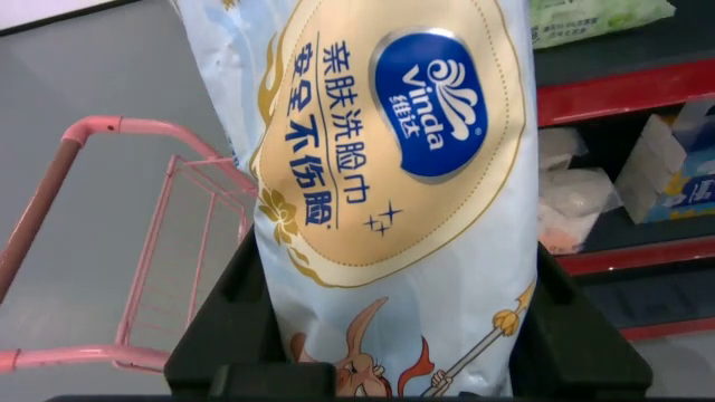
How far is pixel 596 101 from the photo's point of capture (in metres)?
0.378

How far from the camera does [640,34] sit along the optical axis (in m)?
0.389

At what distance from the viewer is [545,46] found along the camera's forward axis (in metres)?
0.402

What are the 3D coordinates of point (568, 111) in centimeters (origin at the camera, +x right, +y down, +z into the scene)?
(22.0, -10.5, 38.2)

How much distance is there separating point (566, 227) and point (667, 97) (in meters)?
0.289

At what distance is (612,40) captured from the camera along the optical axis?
39.1cm

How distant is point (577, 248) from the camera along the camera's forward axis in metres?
0.674

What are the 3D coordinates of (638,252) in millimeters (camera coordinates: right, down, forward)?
(519, 74, 680)

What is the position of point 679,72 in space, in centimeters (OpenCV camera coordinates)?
(31.8, -13.8, 36.4)

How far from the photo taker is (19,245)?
494 mm

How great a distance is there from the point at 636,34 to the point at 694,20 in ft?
0.179

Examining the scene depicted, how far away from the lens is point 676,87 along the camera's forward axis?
0.370 m

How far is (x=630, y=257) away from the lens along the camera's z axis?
2.249 feet

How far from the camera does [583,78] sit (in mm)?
372
